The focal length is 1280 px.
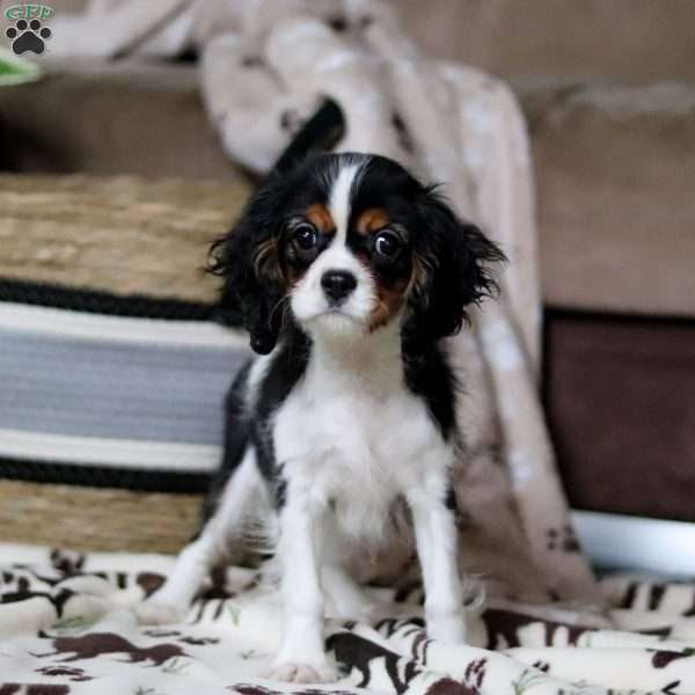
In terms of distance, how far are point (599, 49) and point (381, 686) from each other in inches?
79.1

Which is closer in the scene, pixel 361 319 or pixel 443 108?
pixel 361 319

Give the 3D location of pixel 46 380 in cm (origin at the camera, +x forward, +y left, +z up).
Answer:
(193, 45, -5)

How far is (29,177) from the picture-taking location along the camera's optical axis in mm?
2010

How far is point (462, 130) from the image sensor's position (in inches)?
88.9

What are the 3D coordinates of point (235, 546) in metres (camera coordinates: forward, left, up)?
(1.93, 0.17, -0.30)

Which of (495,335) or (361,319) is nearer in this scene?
(361,319)

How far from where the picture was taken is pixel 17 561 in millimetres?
1919

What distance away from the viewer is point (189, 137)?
235cm

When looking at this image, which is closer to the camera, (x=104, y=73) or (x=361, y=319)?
(x=361, y=319)

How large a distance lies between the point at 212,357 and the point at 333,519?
0.46 meters

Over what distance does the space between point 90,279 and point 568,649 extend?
913 millimetres

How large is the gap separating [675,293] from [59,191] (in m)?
1.00

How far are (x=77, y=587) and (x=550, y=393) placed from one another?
36.0 inches

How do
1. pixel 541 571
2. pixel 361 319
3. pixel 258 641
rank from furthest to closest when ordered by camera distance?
1. pixel 541 571
2. pixel 258 641
3. pixel 361 319

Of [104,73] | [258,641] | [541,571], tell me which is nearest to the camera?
[258,641]

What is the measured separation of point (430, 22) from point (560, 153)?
105 cm

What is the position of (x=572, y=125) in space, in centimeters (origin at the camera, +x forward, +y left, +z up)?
(226, -40, 39)

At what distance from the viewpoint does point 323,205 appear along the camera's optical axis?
1.43 m

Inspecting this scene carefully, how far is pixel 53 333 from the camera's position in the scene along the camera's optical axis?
1925mm

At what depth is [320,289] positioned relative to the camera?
1372mm

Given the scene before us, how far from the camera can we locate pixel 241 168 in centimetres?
233

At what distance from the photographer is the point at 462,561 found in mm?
1923
